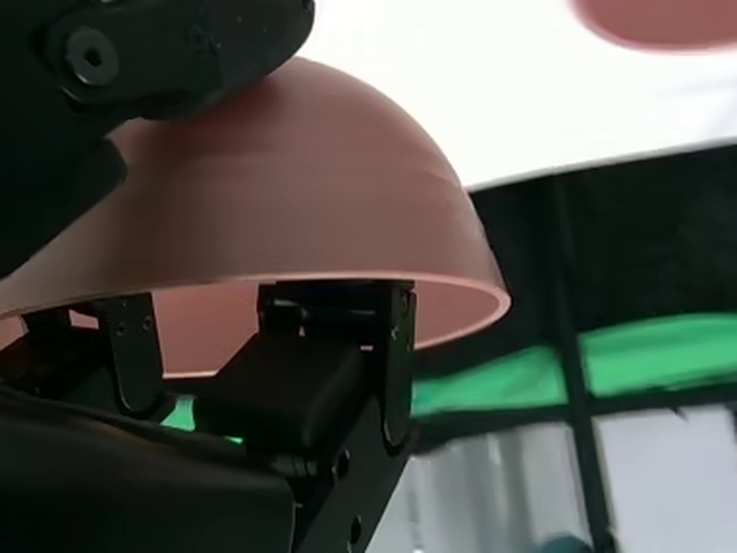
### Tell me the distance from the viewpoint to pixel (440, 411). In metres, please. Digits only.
0.97

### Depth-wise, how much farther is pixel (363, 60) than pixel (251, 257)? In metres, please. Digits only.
0.21

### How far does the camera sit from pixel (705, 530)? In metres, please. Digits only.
1.83

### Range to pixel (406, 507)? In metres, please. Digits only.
1.94

